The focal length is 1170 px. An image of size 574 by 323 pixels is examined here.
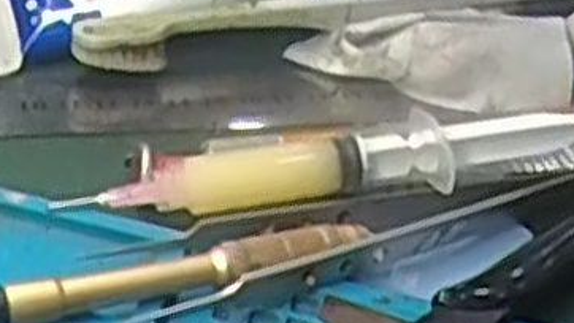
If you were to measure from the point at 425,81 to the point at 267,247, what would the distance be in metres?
0.101

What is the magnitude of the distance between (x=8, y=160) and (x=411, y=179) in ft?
0.333

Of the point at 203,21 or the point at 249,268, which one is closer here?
the point at 249,268

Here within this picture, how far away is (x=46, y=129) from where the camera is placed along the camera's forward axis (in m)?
0.309

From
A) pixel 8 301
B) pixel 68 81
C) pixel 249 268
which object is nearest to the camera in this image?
pixel 8 301

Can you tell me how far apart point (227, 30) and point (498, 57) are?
0.258ft

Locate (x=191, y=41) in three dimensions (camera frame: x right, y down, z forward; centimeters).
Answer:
(-2.7, -3.4, 32.8)

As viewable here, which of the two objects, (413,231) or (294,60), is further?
(294,60)

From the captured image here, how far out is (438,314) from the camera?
0.259 m

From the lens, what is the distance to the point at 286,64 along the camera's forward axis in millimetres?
344

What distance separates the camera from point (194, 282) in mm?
253

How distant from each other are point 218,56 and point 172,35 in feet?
0.052

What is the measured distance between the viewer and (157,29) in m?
0.320

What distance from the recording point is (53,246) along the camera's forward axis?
0.872ft

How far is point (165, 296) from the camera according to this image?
0.822 feet

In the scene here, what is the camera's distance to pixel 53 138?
30.2 cm

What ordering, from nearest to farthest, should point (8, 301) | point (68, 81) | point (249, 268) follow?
point (8, 301), point (249, 268), point (68, 81)

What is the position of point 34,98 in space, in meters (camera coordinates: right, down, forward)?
(-0.068, -0.017, 0.313)

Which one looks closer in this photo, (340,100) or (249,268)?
(249,268)

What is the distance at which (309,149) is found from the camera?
0.927ft

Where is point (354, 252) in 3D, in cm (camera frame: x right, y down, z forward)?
(1.5, 2.0, 26.4)

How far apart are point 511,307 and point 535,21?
124 mm

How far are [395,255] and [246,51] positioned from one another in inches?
3.50
